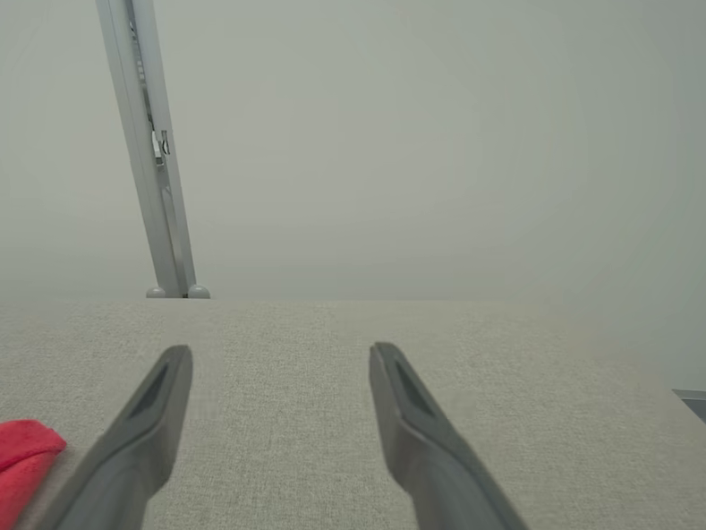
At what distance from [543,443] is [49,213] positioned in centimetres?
77.5

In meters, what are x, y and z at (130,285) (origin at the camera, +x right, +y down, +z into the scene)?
(-0.404, 0.033, 0.752)

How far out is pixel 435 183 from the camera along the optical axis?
0.701 meters

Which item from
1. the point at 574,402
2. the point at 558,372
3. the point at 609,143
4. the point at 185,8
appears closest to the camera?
the point at 574,402

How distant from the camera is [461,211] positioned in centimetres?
71.7

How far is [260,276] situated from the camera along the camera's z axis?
2.500 ft

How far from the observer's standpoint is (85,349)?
1.150ft

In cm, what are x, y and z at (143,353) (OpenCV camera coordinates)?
(-17.9, 7.4, 35.0)

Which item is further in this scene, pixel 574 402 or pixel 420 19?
pixel 420 19

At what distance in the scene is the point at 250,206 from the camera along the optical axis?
710 millimetres

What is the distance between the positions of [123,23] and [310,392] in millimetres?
584

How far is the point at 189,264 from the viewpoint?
0.753 metres

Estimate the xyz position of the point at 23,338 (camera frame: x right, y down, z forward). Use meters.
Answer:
(-0.308, 0.067, 0.364)

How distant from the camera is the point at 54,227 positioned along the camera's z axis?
2.297 feet

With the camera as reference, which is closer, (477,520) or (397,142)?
(477,520)

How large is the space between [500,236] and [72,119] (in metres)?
0.679

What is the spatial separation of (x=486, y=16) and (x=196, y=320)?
518 mm

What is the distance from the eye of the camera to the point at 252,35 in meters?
0.615

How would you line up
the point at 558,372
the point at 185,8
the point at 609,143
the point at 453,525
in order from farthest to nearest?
the point at 609,143
the point at 185,8
the point at 558,372
the point at 453,525

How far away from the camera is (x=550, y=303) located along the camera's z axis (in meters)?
0.775

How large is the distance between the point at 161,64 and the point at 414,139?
0.375 meters

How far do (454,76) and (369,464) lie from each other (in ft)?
1.777

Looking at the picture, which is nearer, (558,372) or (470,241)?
(558,372)
